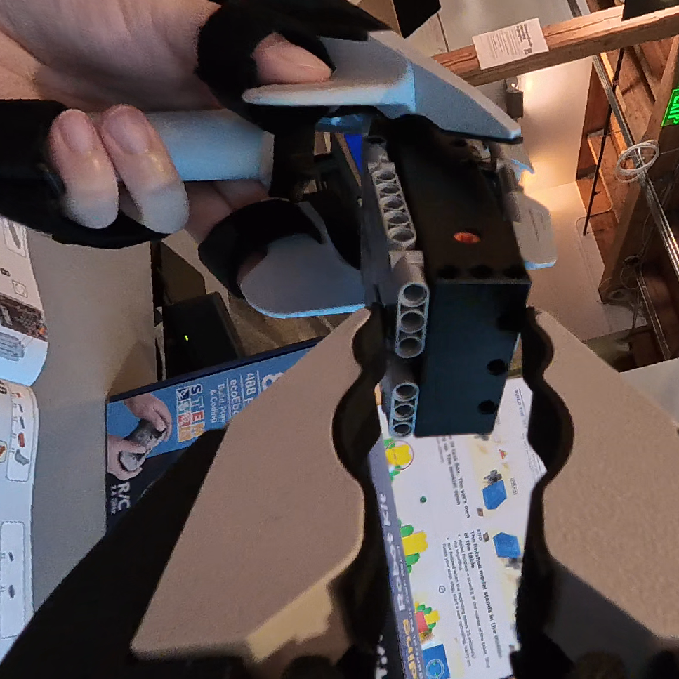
The surface at x=392, y=340 sits 0.144 meters from the camera.
The camera depth at the surface at x=574, y=382 is 0.097 meters.
Taking depth into account, the surface at x=344, y=472 and the surface at x=206, y=48 are 0.154 meters apart.
Subtracting the depth of the surface at x=331, y=302 from that of the surface at x=263, y=371 gives 0.283 meters.
The camera sees the surface at x=213, y=193 at a depth of 0.241 meters.
